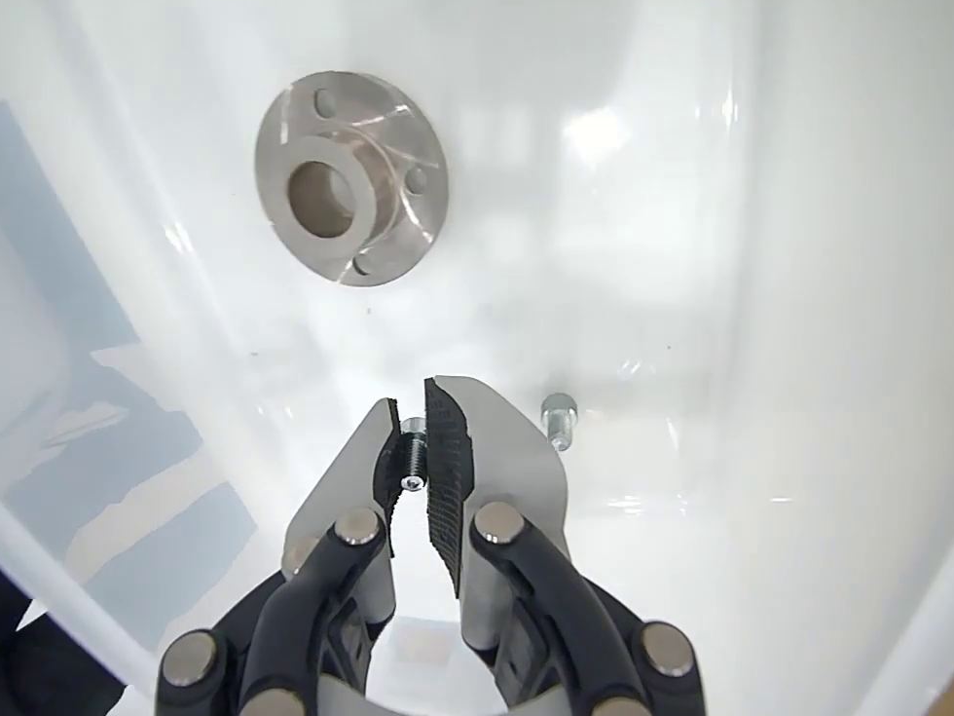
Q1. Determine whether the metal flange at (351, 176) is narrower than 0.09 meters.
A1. Yes

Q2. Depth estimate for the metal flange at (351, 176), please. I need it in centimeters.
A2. 11 centimeters

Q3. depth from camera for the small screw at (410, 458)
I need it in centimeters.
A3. 12 centimeters

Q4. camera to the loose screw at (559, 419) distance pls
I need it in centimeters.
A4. 16 centimeters

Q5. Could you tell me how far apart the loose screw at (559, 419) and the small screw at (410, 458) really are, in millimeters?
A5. 60 millimeters

